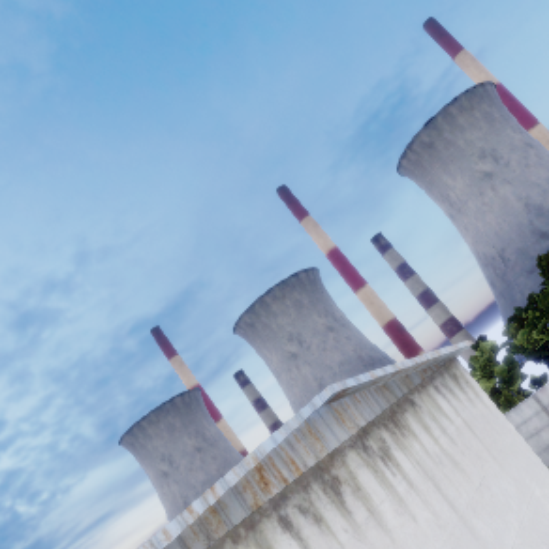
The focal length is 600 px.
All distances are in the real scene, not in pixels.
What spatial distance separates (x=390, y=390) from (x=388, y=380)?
0.23 m

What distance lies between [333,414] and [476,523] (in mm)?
4165

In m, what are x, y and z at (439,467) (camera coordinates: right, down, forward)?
(3.79, 4.40, 13.40)

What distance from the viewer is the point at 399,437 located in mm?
13191

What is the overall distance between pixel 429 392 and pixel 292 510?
23.6 feet

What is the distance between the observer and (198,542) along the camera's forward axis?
8156mm

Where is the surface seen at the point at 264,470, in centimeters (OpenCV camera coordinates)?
(-12, 322, 984)

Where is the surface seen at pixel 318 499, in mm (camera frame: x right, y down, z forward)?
(798, 3838, 10197)

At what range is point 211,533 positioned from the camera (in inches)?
330

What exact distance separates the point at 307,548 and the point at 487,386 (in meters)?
30.4

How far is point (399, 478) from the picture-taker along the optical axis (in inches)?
477

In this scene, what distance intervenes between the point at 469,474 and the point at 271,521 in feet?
22.4

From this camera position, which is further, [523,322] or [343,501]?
[523,322]

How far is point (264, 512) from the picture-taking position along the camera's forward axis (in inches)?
364

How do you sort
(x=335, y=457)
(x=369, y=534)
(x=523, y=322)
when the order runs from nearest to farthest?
(x=369, y=534) → (x=335, y=457) → (x=523, y=322)

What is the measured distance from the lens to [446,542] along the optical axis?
459 inches

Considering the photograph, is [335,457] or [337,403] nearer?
[335,457]

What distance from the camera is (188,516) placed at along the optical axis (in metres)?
7.60

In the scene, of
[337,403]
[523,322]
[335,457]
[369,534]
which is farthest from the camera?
[523,322]

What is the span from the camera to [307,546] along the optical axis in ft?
30.6

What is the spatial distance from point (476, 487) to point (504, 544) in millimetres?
1334

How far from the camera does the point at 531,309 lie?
38.6 meters
